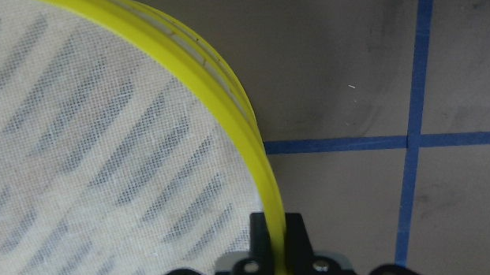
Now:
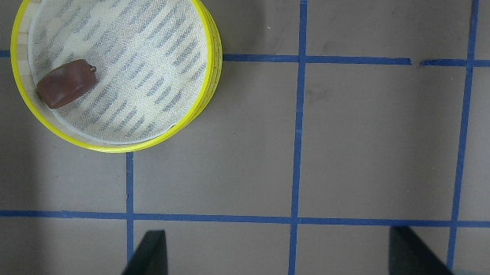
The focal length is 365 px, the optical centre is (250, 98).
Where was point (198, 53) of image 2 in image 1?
[229, 208]
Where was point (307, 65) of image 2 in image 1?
[422, 151]
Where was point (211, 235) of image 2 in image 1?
out of view
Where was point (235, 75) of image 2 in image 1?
[284, 179]
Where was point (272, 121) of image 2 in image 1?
[353, 254]
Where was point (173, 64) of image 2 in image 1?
[165, 240]
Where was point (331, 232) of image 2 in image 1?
out of view
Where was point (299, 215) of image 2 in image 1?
out of view
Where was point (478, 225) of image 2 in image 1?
out of view
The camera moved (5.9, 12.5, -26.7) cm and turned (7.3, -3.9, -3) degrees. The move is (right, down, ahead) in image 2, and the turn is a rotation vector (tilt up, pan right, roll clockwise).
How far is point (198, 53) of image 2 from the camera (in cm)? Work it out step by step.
Match in image 1: (229, 208)
Lens distortion: small
Corrected for the turn = (229, 208) rotated by (-7.3, 3.9, 3) degrees = (246, 260)
Shift in y = 260 − 53 = 207 px
Pixels from centre = 260 − 98 = 162 px
Depth = (focal length × move down − pixels from centre × move ahead) / shift = (365 × 12.5 − 162 × (-26.7)) / 207 = (4562.5 − (-4325.4)) / 207 = 8887.9 / 207 = 42.9 cm
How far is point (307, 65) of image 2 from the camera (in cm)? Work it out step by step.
Match in image 1: (422, 151)
Lens distortion: small
Corrected for the turn = (422, 151) rotated by (-7.3, 3.9, 3) degrees = (455, 213)
Shift in x = 455 − 307 = 148 px
Pixels from centre = 455 − 250 = 205 px
Depth = (focal length × move right − pixels from centre × move ahead) / shift = (365 × 5.9 − 205 × (-26.7)) / 148 = (2153.5 − (-5473.5)) / 148 = 7627 / 148 = 51.5 cm
